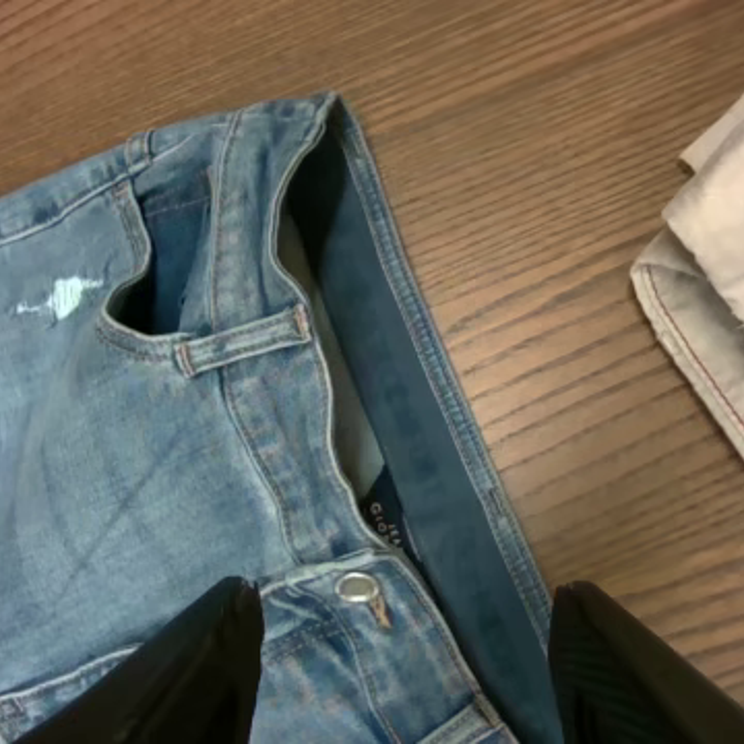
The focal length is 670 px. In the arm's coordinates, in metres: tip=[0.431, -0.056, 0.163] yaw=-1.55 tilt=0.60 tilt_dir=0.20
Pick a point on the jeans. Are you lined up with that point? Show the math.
Jeans: at (52, 385)
Going straight down, the gripper lands at: (459, 527)
Offset right in the image ≈ -0.177 m
Offset up in the image ≈ 0.058 m
Image right, in the arm's axes = (cos(yaw), sin(yaw)) = (cos(-1.55), sin(-1.55)) = (0.021, -1.000)
Image up, in the arm's axes = (-sin(yaw), cos(yaw)) = (1.000, 0.021)
Move = offset right × image right + offset up × image up = -0.177 × (0.021, -1.000) + 0.058 × (1.000, 0.021) = (0.054, 0.178) m
Goal = tip + move = (0.431, -0.056) + (0.054, 0.178) = (0.485, 0.122) m
Length of the move = √(0.054² + 0.178²) = 0.186 m
Lined up (within 0.02 m)? 0.186 ≥ 0.02, so no
